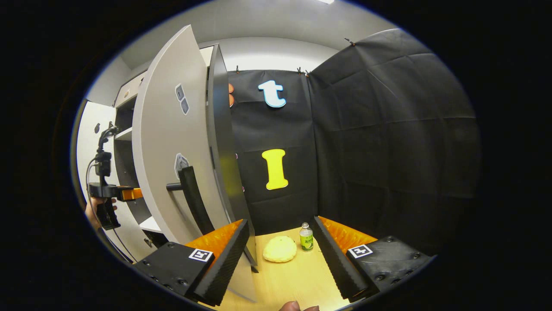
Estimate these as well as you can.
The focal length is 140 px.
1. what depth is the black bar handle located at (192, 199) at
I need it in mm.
123 mm
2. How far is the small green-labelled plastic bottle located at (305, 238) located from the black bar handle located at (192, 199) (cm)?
63.6 cm
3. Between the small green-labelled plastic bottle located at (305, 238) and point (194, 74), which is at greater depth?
the small green-labelled plastic bottle located at (305, 238)
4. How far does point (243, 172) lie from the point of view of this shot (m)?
0.949 m
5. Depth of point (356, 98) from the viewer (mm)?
625 mm
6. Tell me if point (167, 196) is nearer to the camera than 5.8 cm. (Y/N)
N
